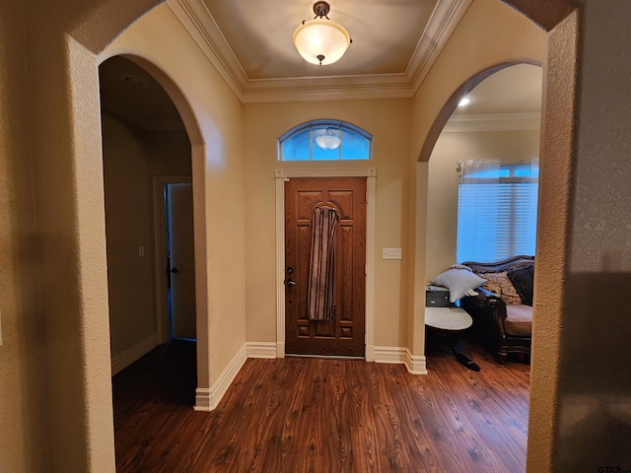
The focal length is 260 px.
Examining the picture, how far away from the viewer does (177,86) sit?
1.68 meters

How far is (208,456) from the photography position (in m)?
1.65

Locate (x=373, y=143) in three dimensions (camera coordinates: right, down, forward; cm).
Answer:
(62, -99, 273)

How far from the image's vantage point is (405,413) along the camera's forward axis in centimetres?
204

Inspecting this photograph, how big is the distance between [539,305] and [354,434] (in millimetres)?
1621

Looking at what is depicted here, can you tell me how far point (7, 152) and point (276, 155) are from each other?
2178 mm

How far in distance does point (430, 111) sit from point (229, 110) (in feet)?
6.04

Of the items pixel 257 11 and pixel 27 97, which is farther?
pixel 257 11

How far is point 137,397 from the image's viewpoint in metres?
2.23

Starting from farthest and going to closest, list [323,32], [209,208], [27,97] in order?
[209,208] > [323,32] > [27,97]

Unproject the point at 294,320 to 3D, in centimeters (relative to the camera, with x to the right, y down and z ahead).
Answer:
(-24, 96, 293)

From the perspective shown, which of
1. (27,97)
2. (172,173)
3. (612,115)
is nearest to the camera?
(612,115)

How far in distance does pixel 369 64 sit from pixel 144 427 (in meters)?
3.53

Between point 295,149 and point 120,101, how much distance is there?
5.99 feet

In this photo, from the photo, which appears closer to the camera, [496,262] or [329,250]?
[329,250]

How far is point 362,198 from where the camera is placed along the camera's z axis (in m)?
2.79

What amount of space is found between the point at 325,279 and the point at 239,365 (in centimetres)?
126

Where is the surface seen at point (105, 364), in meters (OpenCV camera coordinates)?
(-0.77, 0.46, 0.93)

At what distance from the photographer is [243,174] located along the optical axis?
282cm

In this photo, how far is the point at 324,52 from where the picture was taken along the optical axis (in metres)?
1.71

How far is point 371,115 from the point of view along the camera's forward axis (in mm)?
2707

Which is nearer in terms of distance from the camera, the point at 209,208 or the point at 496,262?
the point at 209,208

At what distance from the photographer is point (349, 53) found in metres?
2.22
